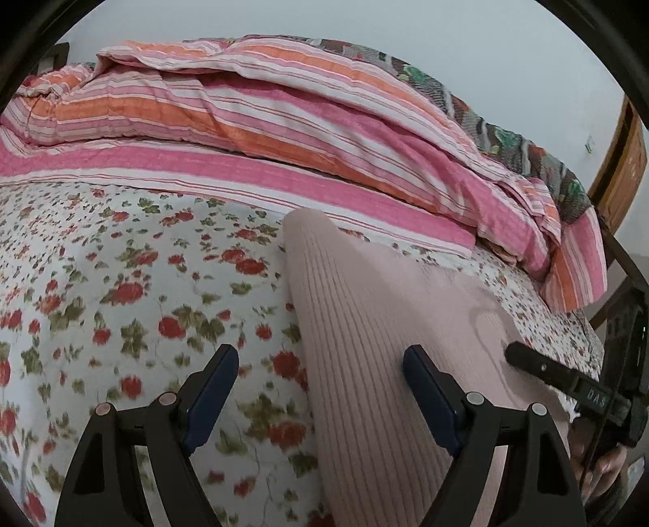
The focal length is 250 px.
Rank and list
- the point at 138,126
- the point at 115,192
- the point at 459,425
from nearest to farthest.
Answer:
the point at 459,425 < the point at 115,192 < the point at 138,126

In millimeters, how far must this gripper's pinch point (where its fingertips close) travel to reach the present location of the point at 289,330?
48

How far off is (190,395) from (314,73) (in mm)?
367

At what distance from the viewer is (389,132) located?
301mm

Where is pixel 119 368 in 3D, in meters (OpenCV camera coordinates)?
(-0.117, 0.050, 0.103)

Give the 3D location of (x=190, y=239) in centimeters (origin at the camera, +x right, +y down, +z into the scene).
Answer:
(-11.9, -3.9, 20.4)

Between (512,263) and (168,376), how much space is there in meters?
0.671

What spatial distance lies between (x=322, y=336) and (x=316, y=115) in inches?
11.54

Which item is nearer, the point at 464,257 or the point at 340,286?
the point at 340,286

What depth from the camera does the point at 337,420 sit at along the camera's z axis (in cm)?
10.2

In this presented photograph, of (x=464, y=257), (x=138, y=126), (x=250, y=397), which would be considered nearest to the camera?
(x=250, y=397)

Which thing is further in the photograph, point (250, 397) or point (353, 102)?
point (353, 102)

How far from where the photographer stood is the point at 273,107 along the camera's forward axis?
26.7 centimetres

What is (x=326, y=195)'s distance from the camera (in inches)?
12.76

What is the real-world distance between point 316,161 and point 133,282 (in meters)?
0.284

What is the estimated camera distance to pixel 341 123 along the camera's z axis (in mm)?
289

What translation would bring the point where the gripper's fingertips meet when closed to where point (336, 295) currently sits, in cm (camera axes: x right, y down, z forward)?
(1.0, -2.7, 1.7)

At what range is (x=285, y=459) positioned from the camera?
0.106 m

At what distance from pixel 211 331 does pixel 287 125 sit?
0.277m

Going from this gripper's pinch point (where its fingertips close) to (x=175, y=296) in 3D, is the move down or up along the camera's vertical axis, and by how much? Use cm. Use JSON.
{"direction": "up", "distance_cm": 2.5}

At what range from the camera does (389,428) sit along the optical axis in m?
0.095

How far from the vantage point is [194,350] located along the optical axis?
135 millimetres

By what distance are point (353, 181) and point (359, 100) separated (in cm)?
13.0

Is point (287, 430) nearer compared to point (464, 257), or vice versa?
point (287, 430)

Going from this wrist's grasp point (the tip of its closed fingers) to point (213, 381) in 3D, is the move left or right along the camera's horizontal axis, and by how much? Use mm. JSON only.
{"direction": "left", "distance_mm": 41}

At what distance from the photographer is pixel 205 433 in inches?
2.71

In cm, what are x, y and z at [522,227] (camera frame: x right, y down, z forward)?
(43.3, -11.8, 39.7)
